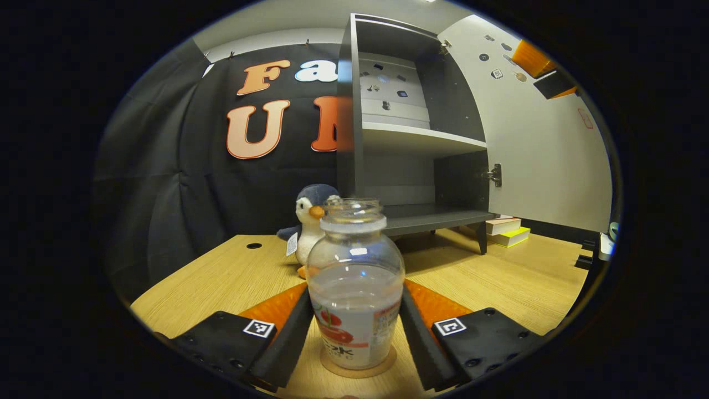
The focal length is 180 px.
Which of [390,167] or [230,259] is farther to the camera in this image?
[390,167]

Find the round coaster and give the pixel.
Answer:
(360, 373)

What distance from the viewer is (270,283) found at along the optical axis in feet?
0.99

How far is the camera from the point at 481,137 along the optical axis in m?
0.35

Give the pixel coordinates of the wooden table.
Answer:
[515,288]

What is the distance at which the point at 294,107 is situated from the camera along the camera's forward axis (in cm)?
62.6

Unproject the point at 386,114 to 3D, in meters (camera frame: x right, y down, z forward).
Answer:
(0.116, -0.344, 0.541)

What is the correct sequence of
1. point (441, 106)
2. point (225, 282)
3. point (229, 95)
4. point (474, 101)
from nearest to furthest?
1. point (225, 282)
2. point (474, 101)
3. point (441, 106)
4. point (229, 95)

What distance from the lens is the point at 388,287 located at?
9.5 centimetres

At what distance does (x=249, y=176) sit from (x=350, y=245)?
27.07 inches

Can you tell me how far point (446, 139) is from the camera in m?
0.31

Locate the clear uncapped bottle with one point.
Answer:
[354,302]

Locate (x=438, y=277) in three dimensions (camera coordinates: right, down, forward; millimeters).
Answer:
(182, 182, 314)

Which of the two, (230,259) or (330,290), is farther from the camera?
(230,259)

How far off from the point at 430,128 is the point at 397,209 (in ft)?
1.29

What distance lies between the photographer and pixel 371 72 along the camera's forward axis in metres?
0.53

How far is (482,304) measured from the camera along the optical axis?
7.40 inches

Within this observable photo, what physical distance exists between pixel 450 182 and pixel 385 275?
1.700 ft

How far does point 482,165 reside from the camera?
0.36 meters

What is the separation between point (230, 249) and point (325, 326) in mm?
546
